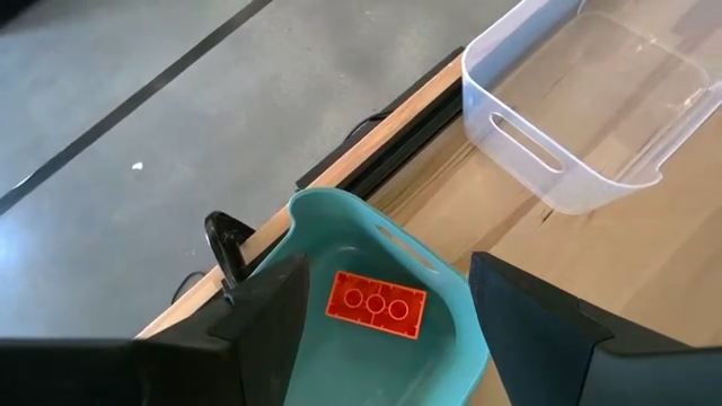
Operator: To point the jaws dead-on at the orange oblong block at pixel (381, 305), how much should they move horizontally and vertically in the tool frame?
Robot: Right: 0.2 centimeters / down: 9.6 centimeters.
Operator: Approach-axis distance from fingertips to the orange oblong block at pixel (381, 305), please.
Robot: About 12.0 centimeters.
